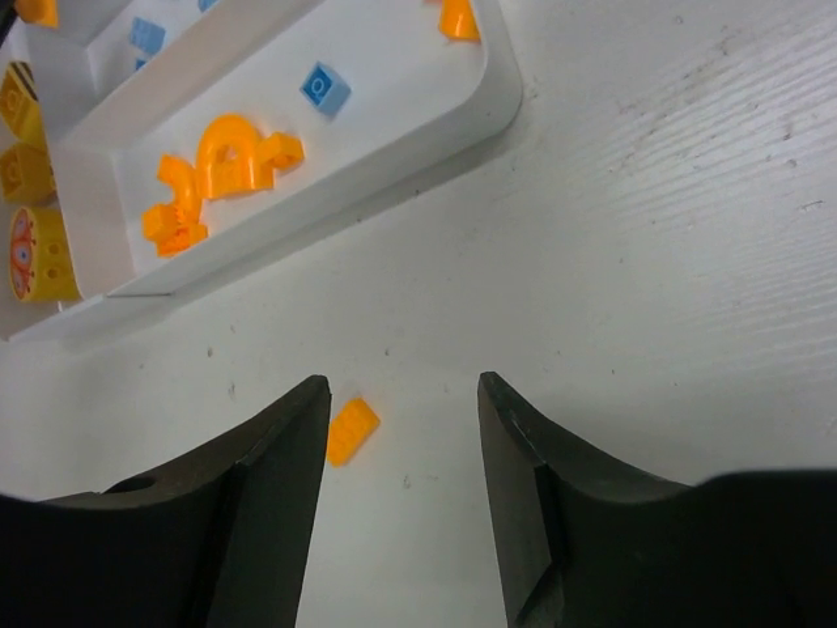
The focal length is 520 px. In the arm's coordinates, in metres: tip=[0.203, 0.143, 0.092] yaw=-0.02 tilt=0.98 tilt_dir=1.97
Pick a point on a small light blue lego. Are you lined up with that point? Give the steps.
Small light blue lego: at (323, 88)
Spot straight below the gripper: (501, 361)
Offset right in the image ≈ -0.074 m
Offset up in the image ≈ 0.122 m
Image right, in the arm's axes = (cos(yaw), sin(yaw)) = (cos(-0.02), sin(-0.02)) = (1.000, -0.020)
Image up, in the arm's axes = (-sin(yaw), cos(yaw)) = (0.020, 1.000)
Move = offset right · image right + offset up · image up = -0.074 · (1.000, -0.020) + 0.122 · (0.020, 1.000) = (-0.072, 0.123) m
Goal = tip + move = (0.203, 0.143) + (-0.072, 0.123) = (0.131, 0.266) m
Distance to move = √((-0.072)² + 0.123²) = 0.143 m
Lined up (within 0.02 m)? 0.143 ≥ 0.02, so no
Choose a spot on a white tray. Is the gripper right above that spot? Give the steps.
White tray: at (432, 94)
Spot straight below the gripper: (501, 361)
Offset right in the image ≈ -0.026 m
Offset up in the image ≈ 0.112 m
Image right, in the arm's axes = (cos(yaw), sin(yaw)) = (cos(-0.02), sin(-0.02)) = (1.000, -0.020)
Image up, in the arm's axes = (-sin(yaw), cos(yaw)) = (0.020, 1.000)
Move = offset right · image right + offset up · image up = -0.026 · (1.000, -0.020) + 0.112 · (0.020, 1.000) = (-0.024, 0.113) m
Goal = tip + move = (0.203, 0.143) + (-0.024, 0.113) = (0.179, 0.256) m
Distance to move = √((-0.024)² + 0.113²) = 0.116 m
Lined up (within 0.02 m)? 0.116 ≥ 0.02, so no
